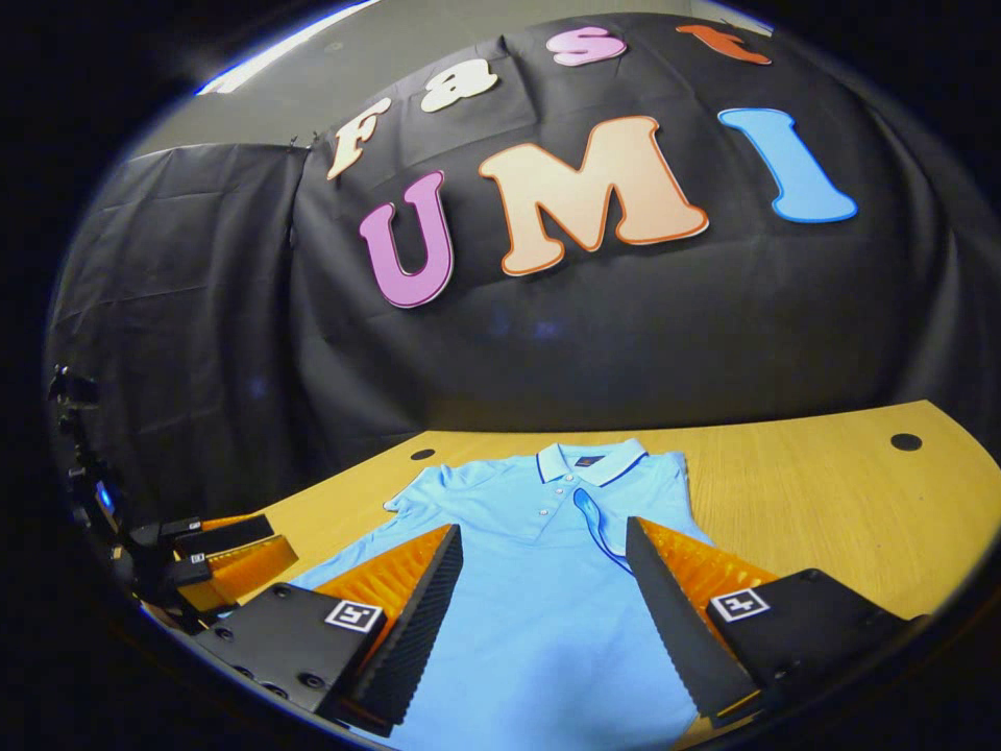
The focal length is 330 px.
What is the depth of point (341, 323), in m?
0.767
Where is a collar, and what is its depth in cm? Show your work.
Pixel: (627, 452)
Opposite edges: (537, 467), (638, 460)
Size in the image = √((638 − 537)² + (467 − 460)²) = 101 px
True size ≈ 15.3 cm
Depth = focal length × true size ÷ size in the image = 330 × 15.3 ÷ 101 = 50.0 cm
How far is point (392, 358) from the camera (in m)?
0.732
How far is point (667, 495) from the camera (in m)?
0.335
